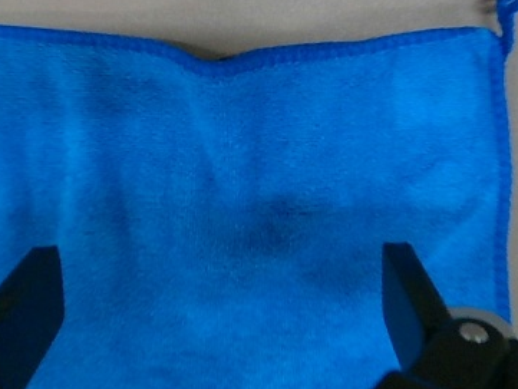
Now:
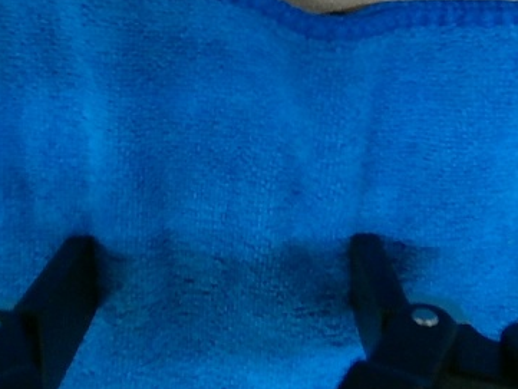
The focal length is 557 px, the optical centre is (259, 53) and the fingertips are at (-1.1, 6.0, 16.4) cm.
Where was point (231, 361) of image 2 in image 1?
[175, 303]
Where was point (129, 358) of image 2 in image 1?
[103, 302]
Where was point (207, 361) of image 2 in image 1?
[158, 304]
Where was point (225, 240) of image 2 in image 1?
[164, 216]
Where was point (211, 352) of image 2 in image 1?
[160, 298]
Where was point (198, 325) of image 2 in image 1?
[150, 278]
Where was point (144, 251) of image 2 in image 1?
[109, 223]
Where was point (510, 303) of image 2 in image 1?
[364, 248]
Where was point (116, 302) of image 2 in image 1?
[91, 264]
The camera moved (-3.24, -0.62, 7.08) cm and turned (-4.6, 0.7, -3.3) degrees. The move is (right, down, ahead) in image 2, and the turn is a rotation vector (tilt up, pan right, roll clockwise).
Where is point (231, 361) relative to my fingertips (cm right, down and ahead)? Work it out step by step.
Match in image 1: (175, 303)
Lens distortion: small
With the camera's turn undone = (175, 303) rotated by (4.6, -0.7, 3.3) degrees = (158, 246)
Disparity in y = 246 − 361 = -115 px
Pixels from centre = 246 − 53 = 193 px
Depth = (focal length × move down − pixels from centre × move ahead) ÷ disparity = (557 × (-0.62) − 193 × 7.08) ÷ (-115) = (-345.34 − 1366.44) ÷ (-115) = -1711.78 ÷ (-115) = 14.9 cm
Right of the camera = (x − centre x) × depth ÷ focal length = (231 − 259) × 14.9 ÷ 557 = -0.7 cm
Down from the camera = (y − centre y) × depth ÷ focal length = (361 − 53) × 14.9 ÷ 557 = 8.2 cm
Offset = (right, down, depth) − fingertips = (-0.7, 8.2, 14.9) − (-1.1, 6.0, 16.4) = (0.4, 2.2, -1.5) cm
Between the fingers? no
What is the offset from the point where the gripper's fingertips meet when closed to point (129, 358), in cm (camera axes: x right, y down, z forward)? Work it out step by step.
Match in image 1: (103, 302)
Lens distortion: small
With the camera's turn undone = (103, 302) rotated by (4.6, -0.7, 3.3) degrees = (88, 242)
Disparity in y = 242 − 358 = -116 px
Pixels from centre = 242 − 53 = 189 px
Depth = (focal length × move down − pixels from centre × move ahead) ÷ disparity = (557 × (-0.62) − 189 × 7.08) ÷ (-116) = (-345.34 − 1338.12) ÷ (-116) = -1683.46 ÷ (-116) = 14.5 cm
Right of the camera = (x − centre x) × depth ÷ focal length = (129 − 259) × 14.5 ÷ 557 = -3.4 cm
Down from the camera = (y − centre y) × depth ÷ focal length = (358 − 53) × 14.5 ÷ 557 = 7.9 cm
Offset = (right, down, depth) − fingertips = (-3.4, 7.9, 14.5) − (-1.1, 6.0, 16.4) = (-2.3, 1.9, -1.9) cm
Between the fingers? maybe
